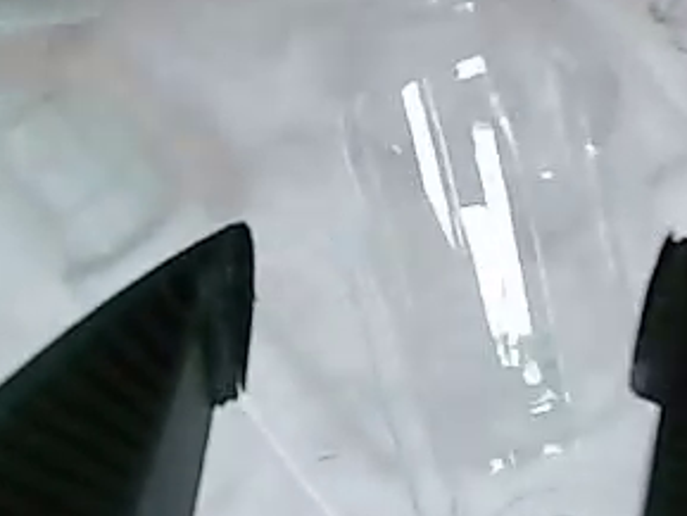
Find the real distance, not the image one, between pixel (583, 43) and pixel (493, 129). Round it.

2cm

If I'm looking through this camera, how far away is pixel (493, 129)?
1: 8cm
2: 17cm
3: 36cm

2

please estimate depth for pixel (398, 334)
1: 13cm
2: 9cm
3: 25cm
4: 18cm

4

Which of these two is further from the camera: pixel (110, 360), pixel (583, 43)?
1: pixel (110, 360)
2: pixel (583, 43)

2

